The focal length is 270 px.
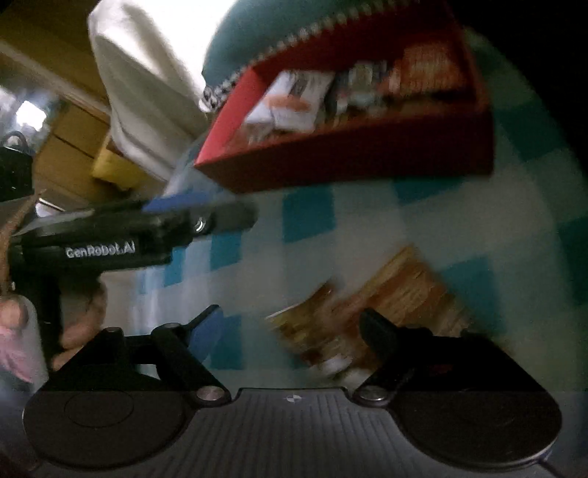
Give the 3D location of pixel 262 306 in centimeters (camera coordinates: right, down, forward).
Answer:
(-2.7, 4.9, 23.2)

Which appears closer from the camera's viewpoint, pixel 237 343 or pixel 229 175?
pixel 237 343

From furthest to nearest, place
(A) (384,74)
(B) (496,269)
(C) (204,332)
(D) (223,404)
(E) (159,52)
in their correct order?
(E) (159,52) → (A) (384,74) → (B) (496,269) → (C) (204,332) → (D) (223,404)

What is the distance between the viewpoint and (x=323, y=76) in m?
0.274

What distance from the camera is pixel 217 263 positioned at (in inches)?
11.26

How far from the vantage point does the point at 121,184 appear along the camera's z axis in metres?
1.325

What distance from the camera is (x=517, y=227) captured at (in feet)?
0.448

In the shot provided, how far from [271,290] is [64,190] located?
1664mm

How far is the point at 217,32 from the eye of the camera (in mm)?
296

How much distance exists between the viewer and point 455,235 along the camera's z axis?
163mm

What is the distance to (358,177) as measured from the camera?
0.221 meters

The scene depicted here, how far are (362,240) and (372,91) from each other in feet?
0.480

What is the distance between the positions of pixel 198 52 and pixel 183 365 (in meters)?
0.399

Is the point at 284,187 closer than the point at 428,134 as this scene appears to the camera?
No

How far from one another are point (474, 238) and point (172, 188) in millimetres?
439

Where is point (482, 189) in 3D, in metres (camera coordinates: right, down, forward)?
(0.135, -0.043, 0.159)

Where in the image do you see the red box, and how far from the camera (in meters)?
[349, 162], 0.206 meters

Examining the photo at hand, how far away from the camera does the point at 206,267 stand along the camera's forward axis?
29.4 centimetres
